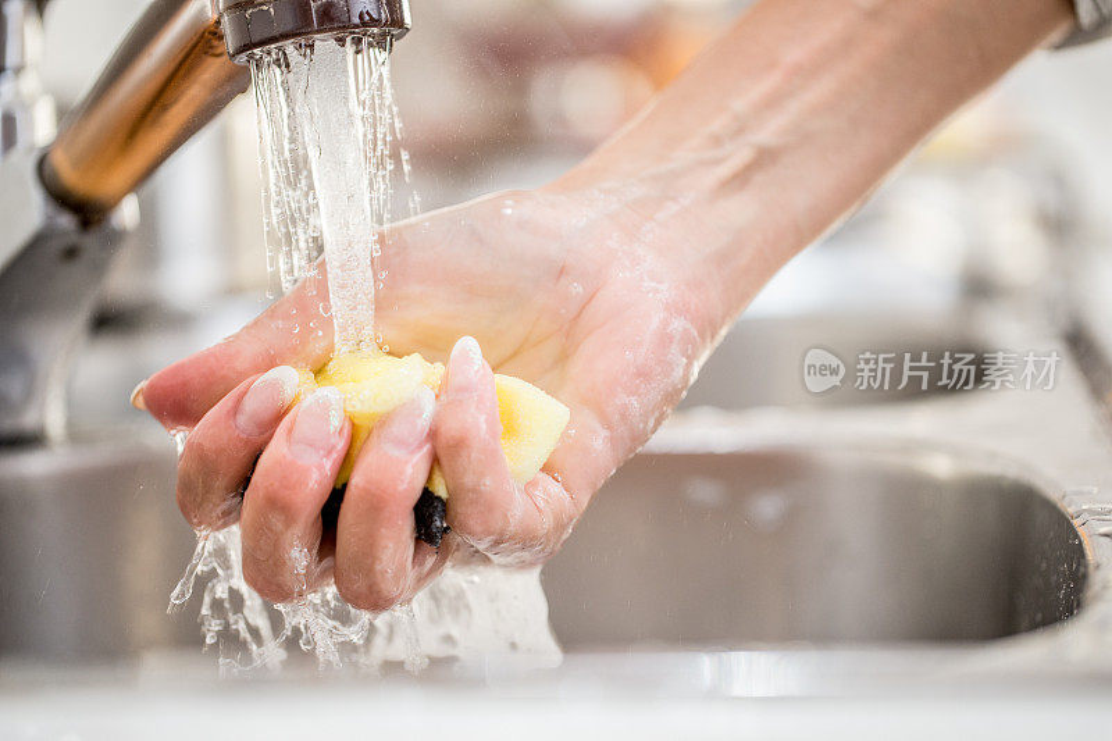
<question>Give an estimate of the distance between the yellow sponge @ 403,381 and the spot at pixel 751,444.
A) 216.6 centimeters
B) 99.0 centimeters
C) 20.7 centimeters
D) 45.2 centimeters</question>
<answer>C) 20.7 centimeters</answer>
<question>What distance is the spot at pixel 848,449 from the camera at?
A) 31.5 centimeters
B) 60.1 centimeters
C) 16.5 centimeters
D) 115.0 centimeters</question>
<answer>B) 60.1 centimeters</answer>
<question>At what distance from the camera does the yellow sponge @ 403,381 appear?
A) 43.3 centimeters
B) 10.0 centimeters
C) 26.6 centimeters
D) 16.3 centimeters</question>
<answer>A) 43.3 centimeters</answer>
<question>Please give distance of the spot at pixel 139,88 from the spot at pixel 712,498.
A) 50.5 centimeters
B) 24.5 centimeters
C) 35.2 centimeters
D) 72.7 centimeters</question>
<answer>B) 24.5 centimeters</answer>
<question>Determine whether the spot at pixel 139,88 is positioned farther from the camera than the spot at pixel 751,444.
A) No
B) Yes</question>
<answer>A) No</answer>
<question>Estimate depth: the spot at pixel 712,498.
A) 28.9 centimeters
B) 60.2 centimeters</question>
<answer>B) 60.2 centimeters</answer>
